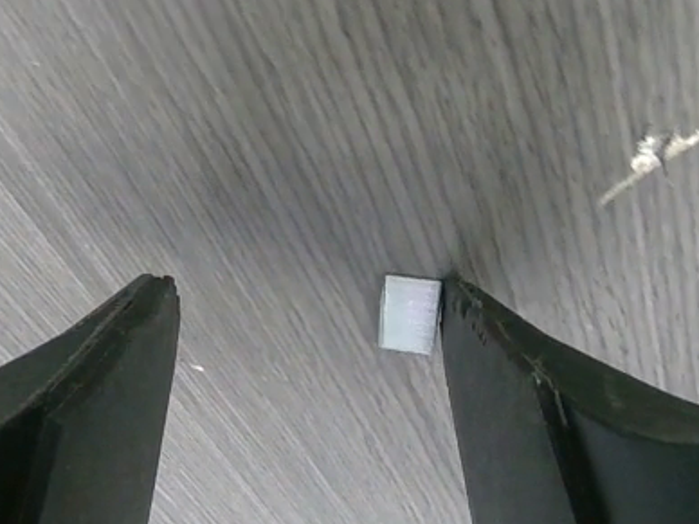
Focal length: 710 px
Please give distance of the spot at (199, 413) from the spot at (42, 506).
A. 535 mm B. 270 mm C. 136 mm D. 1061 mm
C
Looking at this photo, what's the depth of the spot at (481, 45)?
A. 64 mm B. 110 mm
B
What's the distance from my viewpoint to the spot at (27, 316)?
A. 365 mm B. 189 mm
B
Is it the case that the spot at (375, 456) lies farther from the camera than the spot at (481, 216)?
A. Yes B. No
A
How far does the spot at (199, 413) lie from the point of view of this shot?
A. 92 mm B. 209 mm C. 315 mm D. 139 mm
B
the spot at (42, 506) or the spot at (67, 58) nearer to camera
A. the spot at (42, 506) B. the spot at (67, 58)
A
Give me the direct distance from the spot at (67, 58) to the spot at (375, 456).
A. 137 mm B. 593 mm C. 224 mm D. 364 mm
A
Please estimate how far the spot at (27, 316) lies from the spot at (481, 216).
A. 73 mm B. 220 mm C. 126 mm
C
